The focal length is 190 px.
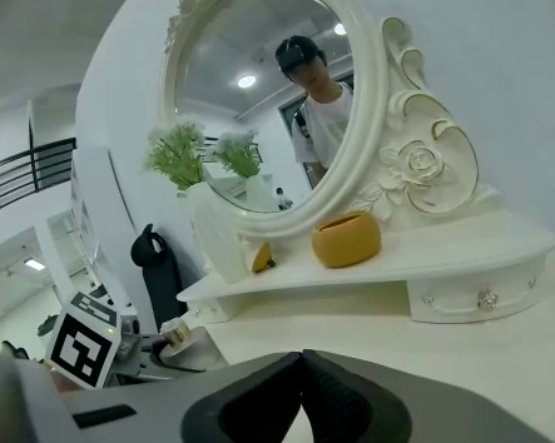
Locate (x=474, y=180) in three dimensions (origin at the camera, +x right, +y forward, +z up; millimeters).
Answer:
(264, 182, 71)

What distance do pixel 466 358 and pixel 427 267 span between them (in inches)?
4.18

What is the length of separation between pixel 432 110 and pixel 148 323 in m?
1.46

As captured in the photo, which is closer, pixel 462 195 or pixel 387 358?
pixel 387 358

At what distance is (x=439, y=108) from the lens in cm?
19.1

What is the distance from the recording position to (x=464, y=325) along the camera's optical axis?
13.1cm

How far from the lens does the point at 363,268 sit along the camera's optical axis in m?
0.21

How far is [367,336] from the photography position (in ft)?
0.65

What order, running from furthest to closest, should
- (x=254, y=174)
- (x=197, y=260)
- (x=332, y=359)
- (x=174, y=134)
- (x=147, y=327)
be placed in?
(x=147, y=327) → (x=197, y=260) → (x=254, y=174) → (x=174, y=134) → (x=332, y=359)

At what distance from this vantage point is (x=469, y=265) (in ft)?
0.39

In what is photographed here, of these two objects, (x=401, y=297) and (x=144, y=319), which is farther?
(x=144, y=319)

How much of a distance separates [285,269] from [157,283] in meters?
0.81

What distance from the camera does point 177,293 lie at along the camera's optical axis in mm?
694

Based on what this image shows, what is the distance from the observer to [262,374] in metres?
0.07

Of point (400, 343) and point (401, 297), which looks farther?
point (401, 297)

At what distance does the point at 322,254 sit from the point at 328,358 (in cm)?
17.3

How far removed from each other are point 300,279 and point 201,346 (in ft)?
0.51

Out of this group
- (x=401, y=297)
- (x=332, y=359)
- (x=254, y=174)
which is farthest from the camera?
(x=254, y=174)

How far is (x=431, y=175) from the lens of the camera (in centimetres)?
20.6

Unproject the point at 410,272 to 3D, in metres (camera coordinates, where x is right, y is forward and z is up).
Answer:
(0.135, 0.159, -0.048)

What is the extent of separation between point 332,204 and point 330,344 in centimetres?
21.6

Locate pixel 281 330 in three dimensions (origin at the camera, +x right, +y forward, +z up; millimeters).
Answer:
(2, 294, -189)

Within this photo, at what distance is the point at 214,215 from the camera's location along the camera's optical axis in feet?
1.20
